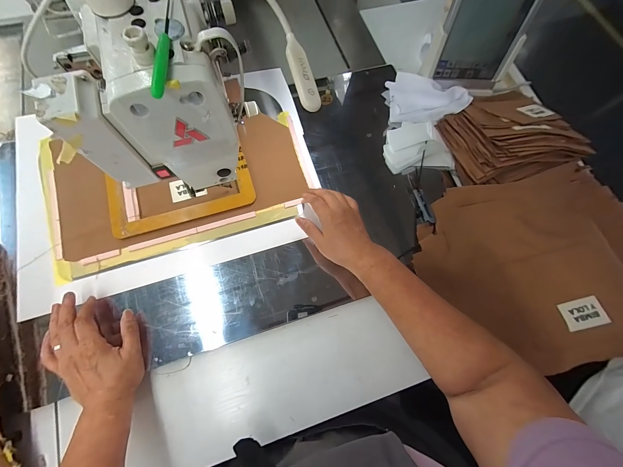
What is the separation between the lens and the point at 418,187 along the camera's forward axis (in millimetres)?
495

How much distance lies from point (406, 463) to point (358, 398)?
21.8cm

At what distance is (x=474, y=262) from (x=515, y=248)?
8.6 centimetres

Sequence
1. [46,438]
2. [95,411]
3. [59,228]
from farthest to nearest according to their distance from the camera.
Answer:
[59,228] → [46,438] → [95,411]

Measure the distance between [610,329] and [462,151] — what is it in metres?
0.365

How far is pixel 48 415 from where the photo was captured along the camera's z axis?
37.6 cm

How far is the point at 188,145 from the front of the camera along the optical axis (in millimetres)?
285

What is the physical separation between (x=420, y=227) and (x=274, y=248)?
10.20 inches

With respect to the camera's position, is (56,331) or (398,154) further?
(398,154)

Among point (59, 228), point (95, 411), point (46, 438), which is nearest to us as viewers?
point (95, 411)

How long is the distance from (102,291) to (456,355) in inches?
19.75

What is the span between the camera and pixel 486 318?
0.440 metres

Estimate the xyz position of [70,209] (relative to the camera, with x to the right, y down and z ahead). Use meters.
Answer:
(-0.412, -0.041, 0.452)

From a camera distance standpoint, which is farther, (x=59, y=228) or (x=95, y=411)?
(x=59, y=228)

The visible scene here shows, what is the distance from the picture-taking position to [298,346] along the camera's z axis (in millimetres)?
426

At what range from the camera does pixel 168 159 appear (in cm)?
30.6

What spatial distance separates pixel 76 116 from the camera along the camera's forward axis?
0.732ft

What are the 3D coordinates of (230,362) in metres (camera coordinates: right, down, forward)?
(-0.126, 0.201, 0.413)

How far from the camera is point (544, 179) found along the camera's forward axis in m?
0.476

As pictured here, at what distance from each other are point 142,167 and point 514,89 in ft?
2.420

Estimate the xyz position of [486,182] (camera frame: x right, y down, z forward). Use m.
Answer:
(0.319, -0.093, 0.485)

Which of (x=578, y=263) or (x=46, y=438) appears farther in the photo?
(x=578, y=263)

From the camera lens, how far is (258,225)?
466 mm
